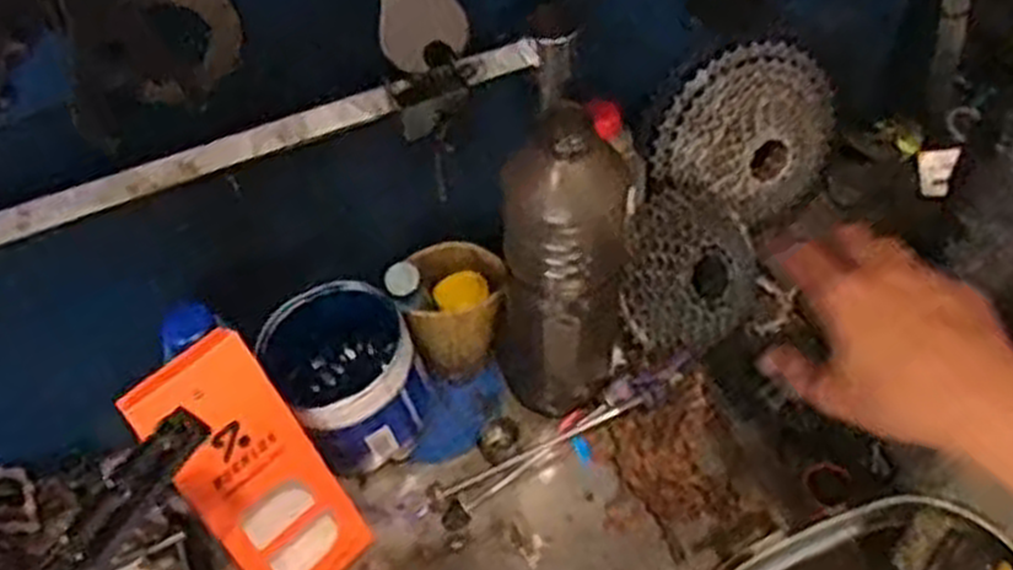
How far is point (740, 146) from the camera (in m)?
0.716
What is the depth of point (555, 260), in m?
0.586
